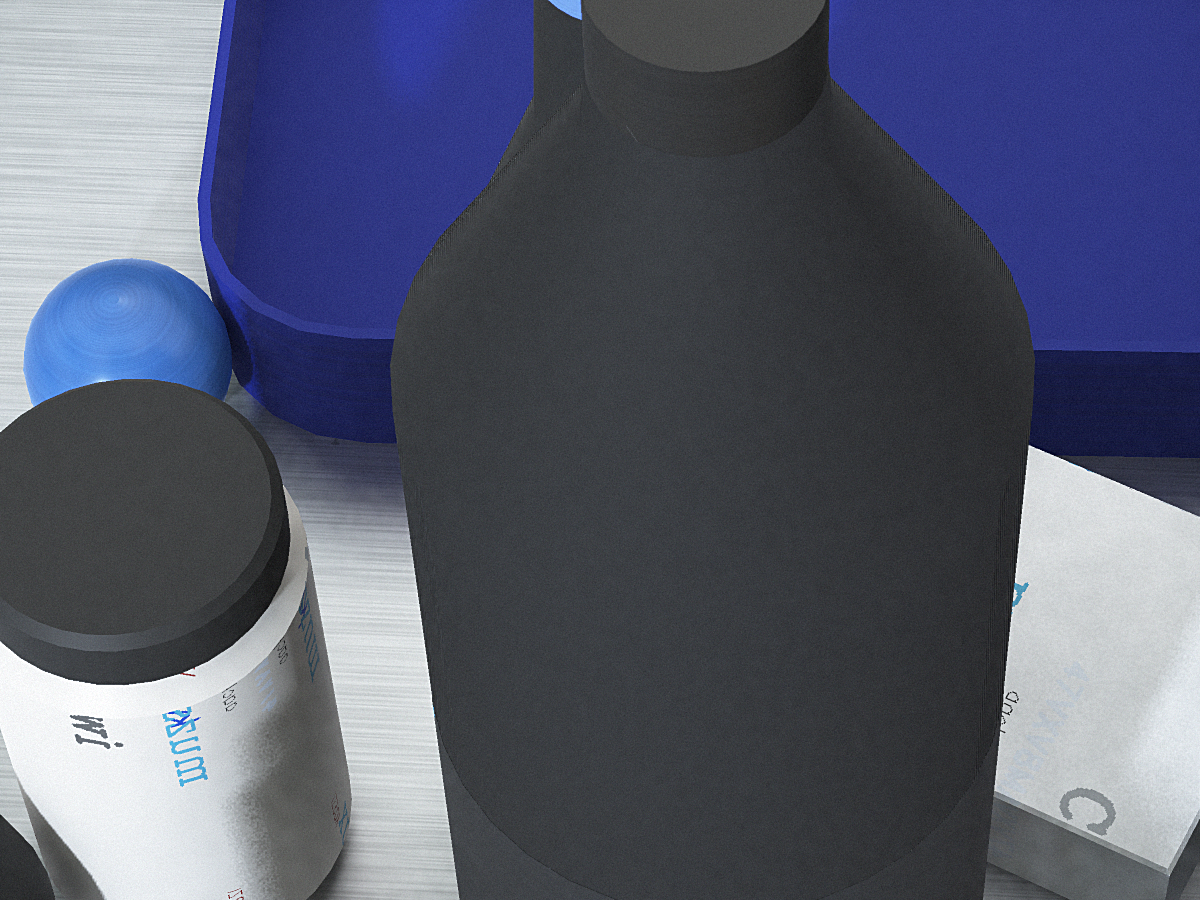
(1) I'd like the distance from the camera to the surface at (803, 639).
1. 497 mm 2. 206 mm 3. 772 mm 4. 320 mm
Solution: 1. 497 mm
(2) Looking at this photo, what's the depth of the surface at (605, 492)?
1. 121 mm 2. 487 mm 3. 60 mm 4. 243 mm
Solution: 2. 487 mm
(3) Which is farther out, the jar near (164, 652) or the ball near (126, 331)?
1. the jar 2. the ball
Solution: 2. the ball
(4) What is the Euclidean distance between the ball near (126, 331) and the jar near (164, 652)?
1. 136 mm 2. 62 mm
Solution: 1. 136 mm
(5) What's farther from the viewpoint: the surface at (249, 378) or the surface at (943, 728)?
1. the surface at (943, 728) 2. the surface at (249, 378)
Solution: 2. the surface at (249, 378)
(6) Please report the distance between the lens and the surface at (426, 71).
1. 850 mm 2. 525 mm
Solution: 1. 850 mm
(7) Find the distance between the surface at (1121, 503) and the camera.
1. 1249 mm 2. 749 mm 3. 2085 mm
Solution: 2. 749 mm
